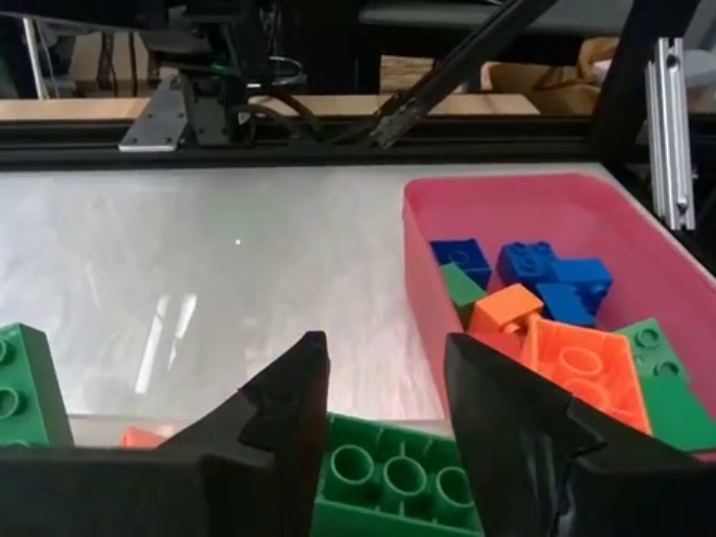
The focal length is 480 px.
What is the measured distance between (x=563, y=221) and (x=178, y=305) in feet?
0.817

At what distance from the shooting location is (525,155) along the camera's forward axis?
452 millimetres

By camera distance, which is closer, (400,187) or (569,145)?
(400,187)

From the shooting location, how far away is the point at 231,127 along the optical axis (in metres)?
0.410

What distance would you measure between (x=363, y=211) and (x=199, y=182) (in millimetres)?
144

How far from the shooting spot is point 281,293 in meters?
0.309

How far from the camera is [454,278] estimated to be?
27.3 centimetres

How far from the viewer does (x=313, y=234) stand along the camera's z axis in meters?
0.358

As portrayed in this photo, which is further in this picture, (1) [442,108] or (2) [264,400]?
(1) [442,108]

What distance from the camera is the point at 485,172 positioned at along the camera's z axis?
438mm

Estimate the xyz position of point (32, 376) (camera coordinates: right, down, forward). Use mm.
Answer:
(-100, 33, 140)

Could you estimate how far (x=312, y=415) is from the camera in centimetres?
8.1

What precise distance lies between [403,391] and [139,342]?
0.501 feet

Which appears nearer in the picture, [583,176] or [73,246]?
[583,176]

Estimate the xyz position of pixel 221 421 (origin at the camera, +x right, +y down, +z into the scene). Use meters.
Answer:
(-0.019, 0.021, 0.065)

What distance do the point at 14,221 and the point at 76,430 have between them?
0.694 ft

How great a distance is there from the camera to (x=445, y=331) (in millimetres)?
225
